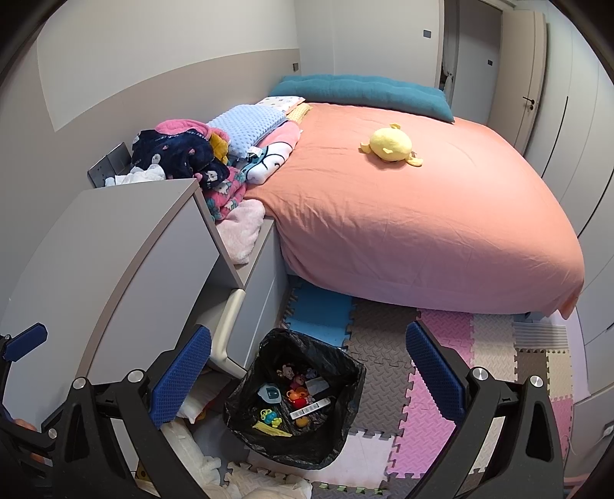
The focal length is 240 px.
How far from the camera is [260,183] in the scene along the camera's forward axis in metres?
0.77

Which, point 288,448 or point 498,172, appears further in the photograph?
point 498,172

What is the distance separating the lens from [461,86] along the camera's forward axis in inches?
91.29

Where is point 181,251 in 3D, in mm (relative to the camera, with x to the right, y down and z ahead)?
(-202, -12, 342)

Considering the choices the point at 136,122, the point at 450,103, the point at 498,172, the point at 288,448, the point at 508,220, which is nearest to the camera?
the point at 288,448

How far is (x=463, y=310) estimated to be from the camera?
84.9cm

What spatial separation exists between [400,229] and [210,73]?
1147mm

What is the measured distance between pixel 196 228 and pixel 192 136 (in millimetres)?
352

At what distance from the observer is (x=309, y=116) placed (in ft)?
4.15

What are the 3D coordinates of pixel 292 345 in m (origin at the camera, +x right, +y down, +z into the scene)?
(-0.046, 0.278, 0.724)

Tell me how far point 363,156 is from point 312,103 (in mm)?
954

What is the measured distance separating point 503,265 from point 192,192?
0.95m

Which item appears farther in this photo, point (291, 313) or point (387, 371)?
point (291, 313)

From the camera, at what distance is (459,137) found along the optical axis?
1.11 metres

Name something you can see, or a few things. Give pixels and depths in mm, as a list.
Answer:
- yellow plush (392,144): 819 mm
- grey cabinet (126,246): 257 mm
- white strip (310,408): 712 mm
- pink cover (403,215): 688 mm

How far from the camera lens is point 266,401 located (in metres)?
0.70

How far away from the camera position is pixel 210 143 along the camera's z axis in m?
0.61

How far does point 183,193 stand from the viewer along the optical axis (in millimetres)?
322
